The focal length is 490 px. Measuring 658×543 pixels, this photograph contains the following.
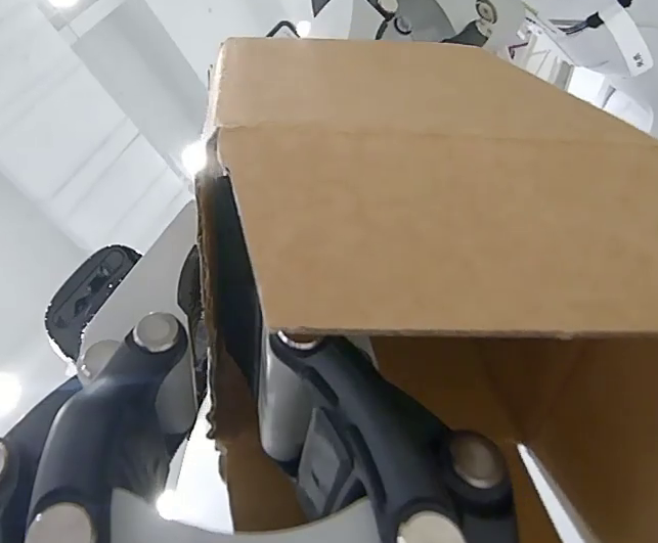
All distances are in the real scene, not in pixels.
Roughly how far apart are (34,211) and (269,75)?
420.7 cm

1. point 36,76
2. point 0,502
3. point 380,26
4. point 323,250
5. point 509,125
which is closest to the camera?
point 0,502

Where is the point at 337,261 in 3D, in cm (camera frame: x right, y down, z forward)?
(0.0, -0.1, 8.4)

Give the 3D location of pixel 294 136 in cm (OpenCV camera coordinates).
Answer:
(-0.8, -2.8, 10.4)

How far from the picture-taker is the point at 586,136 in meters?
0.122

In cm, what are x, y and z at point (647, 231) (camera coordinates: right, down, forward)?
(6.1, -0.8, 10.2)

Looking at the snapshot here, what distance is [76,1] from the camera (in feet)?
11.934

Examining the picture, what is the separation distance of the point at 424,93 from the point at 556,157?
37 millimetres

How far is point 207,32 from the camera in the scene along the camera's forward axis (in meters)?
4.294

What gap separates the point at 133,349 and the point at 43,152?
4.105 m

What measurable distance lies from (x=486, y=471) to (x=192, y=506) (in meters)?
0.402

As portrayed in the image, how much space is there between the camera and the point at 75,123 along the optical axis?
3.574 m

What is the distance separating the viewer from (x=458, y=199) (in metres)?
0.098

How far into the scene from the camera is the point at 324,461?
0.276 ft

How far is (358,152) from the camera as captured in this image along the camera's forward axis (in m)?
0.103

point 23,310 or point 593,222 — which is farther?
point 23,310

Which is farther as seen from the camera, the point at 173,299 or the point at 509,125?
the point at 509,125

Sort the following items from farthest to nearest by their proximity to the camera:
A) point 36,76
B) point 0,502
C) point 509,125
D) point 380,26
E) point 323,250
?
point 36,76, point 380,26, point 509,125, point 323,250, point 0,502

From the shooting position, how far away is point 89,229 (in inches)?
147.11

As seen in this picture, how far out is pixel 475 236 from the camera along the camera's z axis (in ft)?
0.304

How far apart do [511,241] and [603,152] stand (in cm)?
4.5

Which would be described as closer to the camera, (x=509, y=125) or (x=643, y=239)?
(x=643, y=239)
